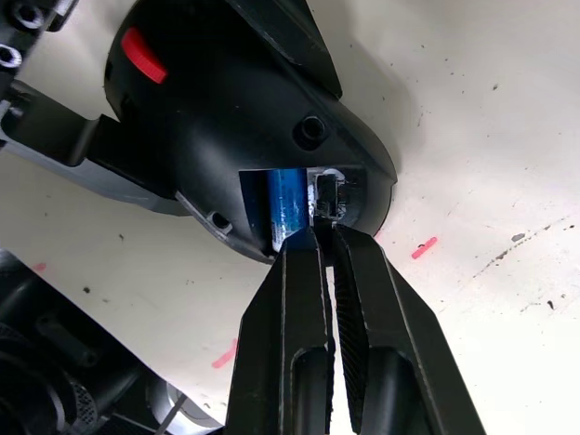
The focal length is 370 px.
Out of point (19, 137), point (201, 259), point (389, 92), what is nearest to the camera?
point (19, 137)

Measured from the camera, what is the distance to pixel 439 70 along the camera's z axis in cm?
11.3

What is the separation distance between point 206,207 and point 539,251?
11.6cm

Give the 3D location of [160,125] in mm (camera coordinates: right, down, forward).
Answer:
(-39, -28, 109)

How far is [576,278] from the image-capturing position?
0.128m

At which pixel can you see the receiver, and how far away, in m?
(326,196), 0.113 m

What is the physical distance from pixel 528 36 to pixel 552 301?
92mm

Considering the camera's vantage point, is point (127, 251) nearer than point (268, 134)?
No

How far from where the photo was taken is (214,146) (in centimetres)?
10.5

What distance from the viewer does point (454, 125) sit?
0.118 metres

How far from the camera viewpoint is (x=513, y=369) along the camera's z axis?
145 millimetres

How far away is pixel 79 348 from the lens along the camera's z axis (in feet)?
1.006

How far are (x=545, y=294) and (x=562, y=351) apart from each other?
2.7 cm

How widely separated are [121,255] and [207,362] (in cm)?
6.5

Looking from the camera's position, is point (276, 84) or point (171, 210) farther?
point (171, 210)

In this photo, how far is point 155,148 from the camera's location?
0.114 metres

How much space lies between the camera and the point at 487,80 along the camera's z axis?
0.366ft

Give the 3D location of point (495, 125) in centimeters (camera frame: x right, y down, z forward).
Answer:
(6.6, -3.0, 11.5)
